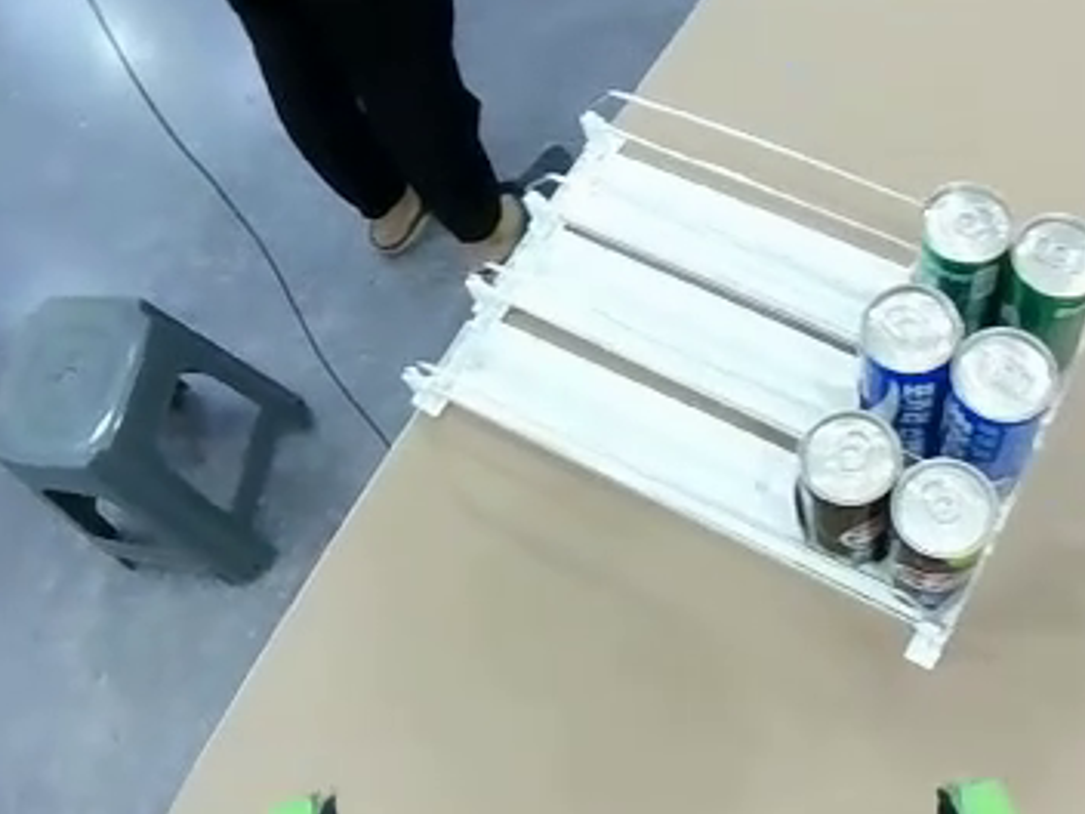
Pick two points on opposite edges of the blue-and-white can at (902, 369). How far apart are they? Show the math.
True size ≈ 4.6 cm
Edges: (861, 360), (949, 381)
Size in pixels = sqrt((949 - 861)^2 + (381 - 360)^2) = 90 px
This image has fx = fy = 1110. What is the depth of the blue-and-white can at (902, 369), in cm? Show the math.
Distance from the camera = focal length * true size / size in pixels = 1110 * 4.6 / 90 = 56.7 cm
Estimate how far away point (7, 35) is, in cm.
240.4
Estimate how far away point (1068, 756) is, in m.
0.59
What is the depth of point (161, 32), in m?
2.27
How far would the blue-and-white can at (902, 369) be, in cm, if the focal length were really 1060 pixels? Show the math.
Distance from the camera = focal length * true size / size in pixels = 1060 * 4.6 / 90 = 54.2 cm
